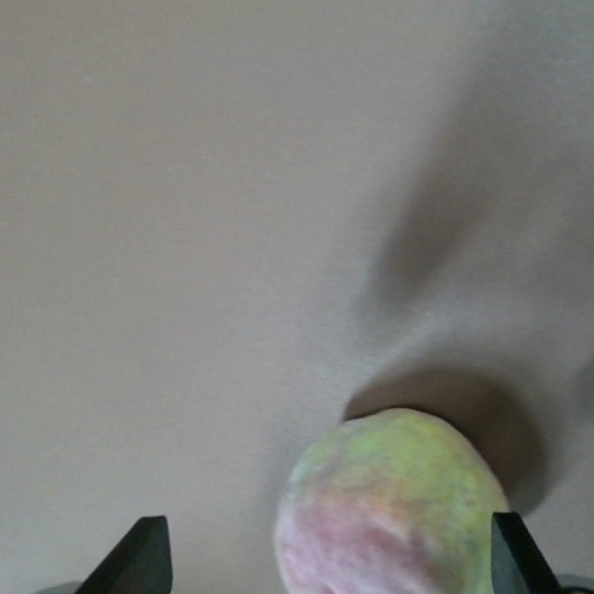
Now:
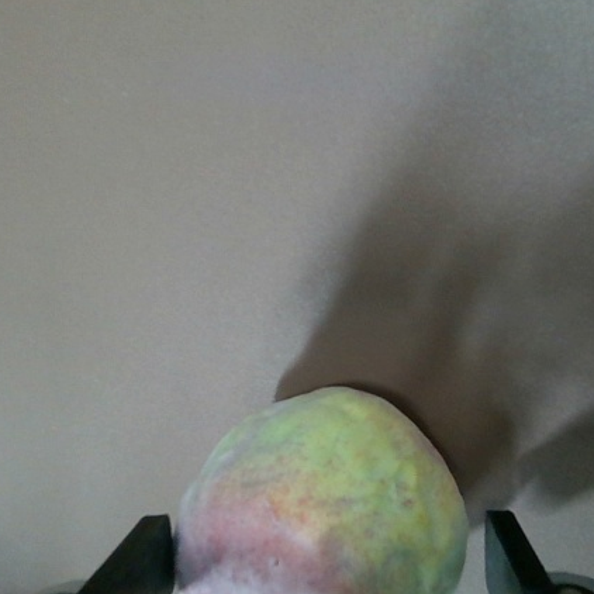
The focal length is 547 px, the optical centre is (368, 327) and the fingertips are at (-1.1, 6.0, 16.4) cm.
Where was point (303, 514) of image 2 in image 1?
[395, 513]
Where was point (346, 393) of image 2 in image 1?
[414, 415]
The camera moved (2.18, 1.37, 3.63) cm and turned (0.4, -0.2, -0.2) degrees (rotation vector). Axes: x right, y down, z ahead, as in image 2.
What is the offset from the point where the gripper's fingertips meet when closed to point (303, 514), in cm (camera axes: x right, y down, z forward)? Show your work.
In image 1: (395, 513)
Lens distortion: small
Without the rotation = (395, 513) rotated by (-0.4, 0.2, 0.2) degrees = (396, 517)
Parallax in x = 396 - 303 = 93 px
Pixels from centre = 396 - 368 = 28 px
Depth = (focal length * move right - pixels from centre * move ahead) / parallax = (547 * 2.18 - 28 * 3.63) / 93 = (1192.46 - 101.64) / 93 = 1090.82 / 93 = 11.7 cm
Right of the camera = (x - centre x) * depth / focal length = (303 - 368) * 11.7 / 547 = -1.4 cm
Down from the camera = (y - centre y) * depth / focal length = (514 - 327) * 11.7 / 547 = 4.0 cm
From the fingertips = (right, down, depth) - fingertips = (-1.4, 4.0, 11.7) - (-1.1, 6.0, 16.4) = (-0.3, -2.0, -4.7) cm
Would closing now pinch that exact spot? no
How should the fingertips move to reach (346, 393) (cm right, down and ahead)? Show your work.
In image 1: (414, 415)
Lens distortion: small
Without the rotation = (414, 415) rotated by (-0.4, 0.2, 0.2) degrees = (416, 419)
Parallax in x = 416 - 346 = 70 px
Pixels from centre = 416 - 368 = 48 px
Depth = (focal length * move right - pixels from centre * move ahead) / parallax = (547 * 2.18 - 48 * 3.63) / 70 = (1192.46 - 174.24) / 70 = 1018.22 / 70 = 14.5 cm
Right of the camera = (x - centre x) * depth / focal length = (346 - 368) * 14.5 / 547 = -0.6 cm
Down from the camera = (y - centre y) * depth / focal length = (393 - 327) * 14.5 / 547 = 1.7 cm
From the fingertips = (right, down, depth) - fingertips = (-0.6, 1.7, 14.5) - (-1.1, 6.0, 16.4) = (0.5, -4.3, -1.9) cm
Would closing now pinch that exact spot? no
